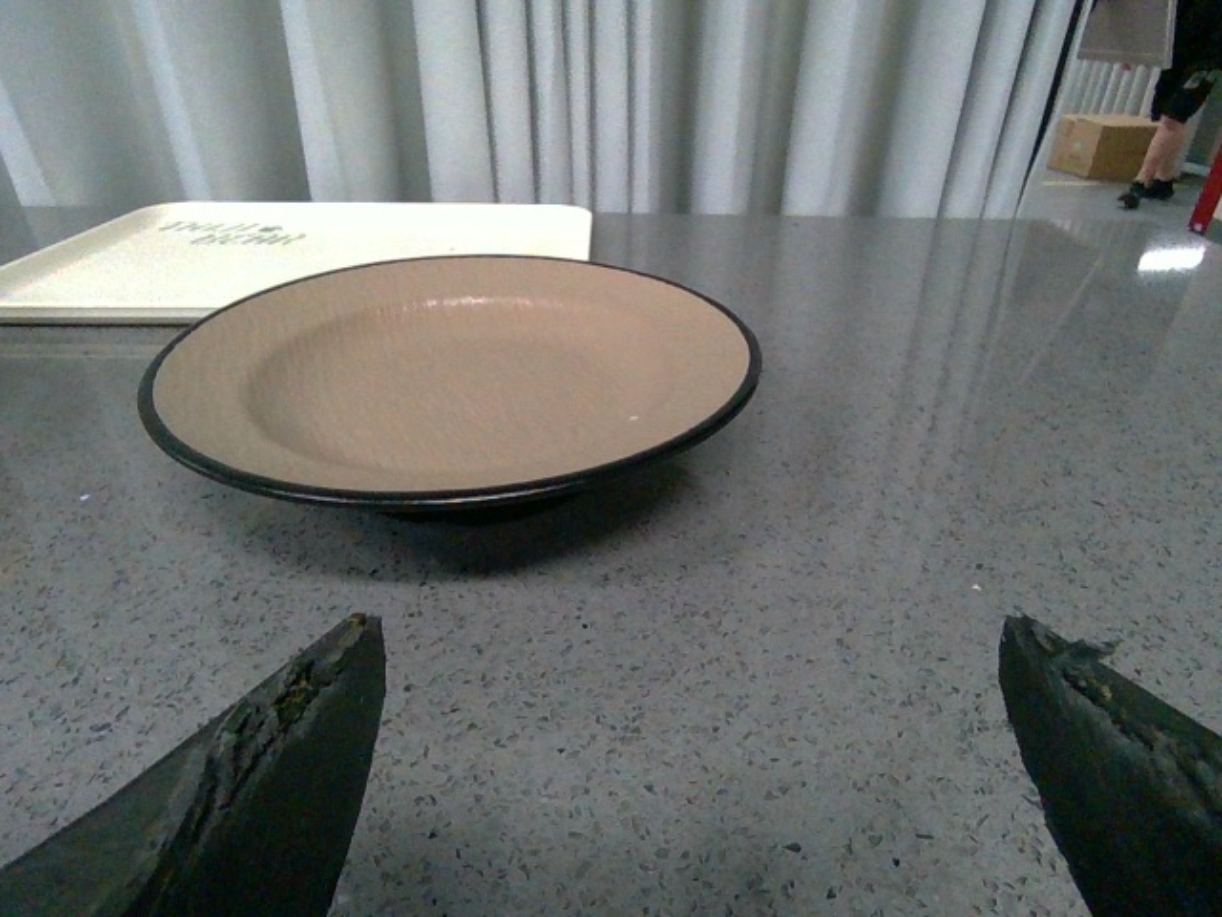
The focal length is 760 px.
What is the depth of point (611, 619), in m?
0.23
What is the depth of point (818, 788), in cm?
18.0
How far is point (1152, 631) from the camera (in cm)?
22.9
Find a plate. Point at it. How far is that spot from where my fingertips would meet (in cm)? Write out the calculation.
Where the fingertips would meet: at (671, 638), depth ≈ 10.0 cm
Plate: at (426, 386), depth ≈ 32.6 cm
Forward = object depth - fingertip depth = 32.6 - 10.0 = 22.6 cm
Right of the fingertips ≈ -8.7 cm
Down from the fingertips ≈ -5.7 cm
Total distance = sqrt(forward^2 + right^2 + down^2) = sqrt(22.6^2 + (-8.7)^2 + (-5.7)^2) = 24.9 cm
